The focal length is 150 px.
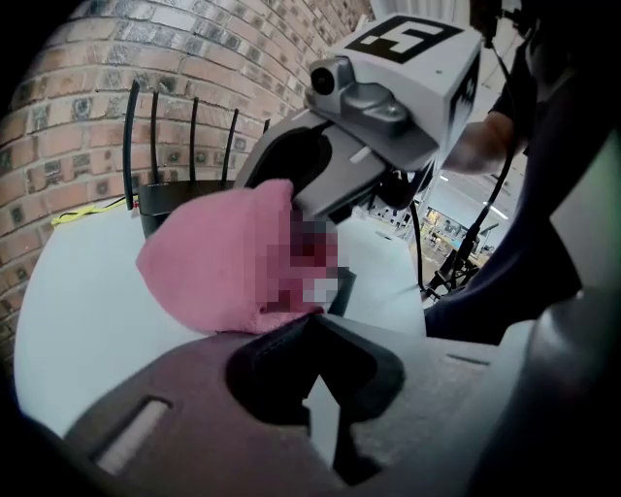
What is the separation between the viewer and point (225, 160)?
312mm

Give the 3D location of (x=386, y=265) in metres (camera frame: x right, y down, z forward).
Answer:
(0.152, 0.043, 0.272)

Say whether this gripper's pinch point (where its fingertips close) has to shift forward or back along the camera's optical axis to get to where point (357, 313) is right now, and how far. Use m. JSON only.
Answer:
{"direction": "forward", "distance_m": 0.037}

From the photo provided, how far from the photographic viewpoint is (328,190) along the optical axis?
9.1 cm

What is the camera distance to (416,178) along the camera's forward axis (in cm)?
8.8

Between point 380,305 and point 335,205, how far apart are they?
0.148 m

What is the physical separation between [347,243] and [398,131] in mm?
251

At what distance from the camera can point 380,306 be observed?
166mm

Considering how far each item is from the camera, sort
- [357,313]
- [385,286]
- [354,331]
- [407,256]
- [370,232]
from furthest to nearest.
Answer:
[370,232]
[407,256]
[385,286]
[357,313]
[354,331]

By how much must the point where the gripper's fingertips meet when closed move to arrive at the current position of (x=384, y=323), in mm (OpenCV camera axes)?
(75, 36, 32)

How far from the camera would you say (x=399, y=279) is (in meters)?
0.239

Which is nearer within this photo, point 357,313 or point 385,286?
point 357,313

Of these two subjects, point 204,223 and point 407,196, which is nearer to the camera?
point 204,223

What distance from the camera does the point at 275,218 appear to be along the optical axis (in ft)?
0.234

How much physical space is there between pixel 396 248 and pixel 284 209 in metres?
0.406

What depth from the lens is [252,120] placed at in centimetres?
39.2

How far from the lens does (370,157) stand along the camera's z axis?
8.2 cm

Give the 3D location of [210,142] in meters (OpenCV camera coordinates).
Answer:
(-0.294, -0.298, 0.325)

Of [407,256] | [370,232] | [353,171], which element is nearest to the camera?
[353,171]

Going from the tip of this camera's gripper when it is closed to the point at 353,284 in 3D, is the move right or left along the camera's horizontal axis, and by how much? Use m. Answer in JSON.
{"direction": "right", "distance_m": 0.046}

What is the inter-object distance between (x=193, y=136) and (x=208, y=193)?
0.538ft

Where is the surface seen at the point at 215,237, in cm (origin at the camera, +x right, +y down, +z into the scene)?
(-4.9, -0.4, 6.8)

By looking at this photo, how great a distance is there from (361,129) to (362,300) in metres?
0.173

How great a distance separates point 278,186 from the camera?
0.261 feet

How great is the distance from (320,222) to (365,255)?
21.6 cm

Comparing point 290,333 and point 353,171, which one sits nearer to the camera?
point 290,333

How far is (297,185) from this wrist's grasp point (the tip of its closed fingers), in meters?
0.097
